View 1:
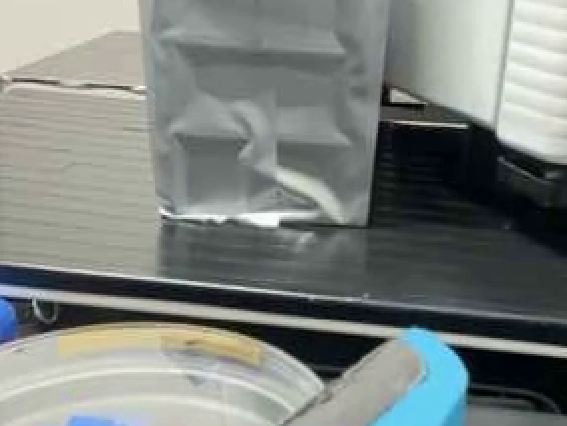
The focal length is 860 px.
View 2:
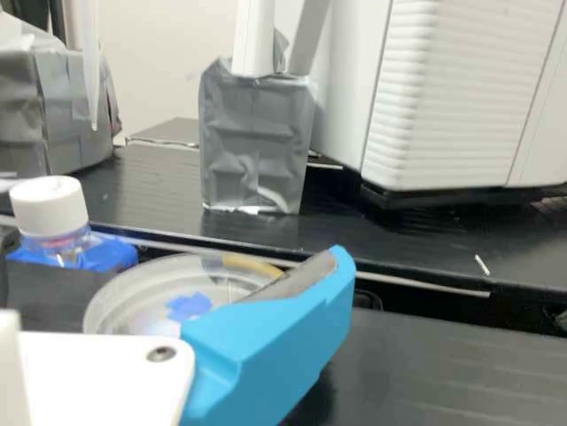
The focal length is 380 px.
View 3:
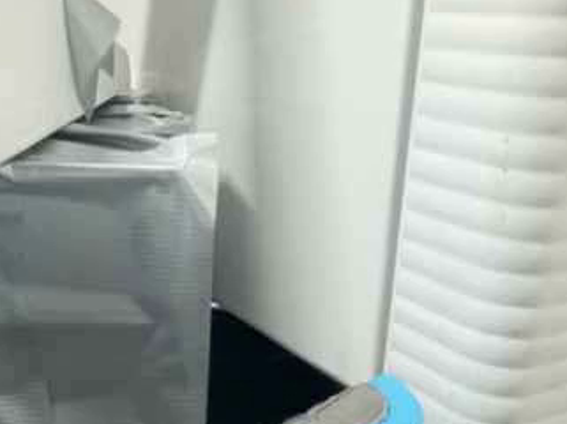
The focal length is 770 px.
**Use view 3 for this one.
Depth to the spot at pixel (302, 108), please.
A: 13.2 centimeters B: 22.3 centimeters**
B

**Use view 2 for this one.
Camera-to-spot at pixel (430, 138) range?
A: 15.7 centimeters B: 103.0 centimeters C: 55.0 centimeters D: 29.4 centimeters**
D

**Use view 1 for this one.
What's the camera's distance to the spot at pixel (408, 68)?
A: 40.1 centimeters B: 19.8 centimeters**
A

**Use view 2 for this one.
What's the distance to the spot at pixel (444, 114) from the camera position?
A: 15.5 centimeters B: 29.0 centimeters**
B

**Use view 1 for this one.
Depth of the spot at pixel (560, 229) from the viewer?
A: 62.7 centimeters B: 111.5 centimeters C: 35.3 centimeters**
C

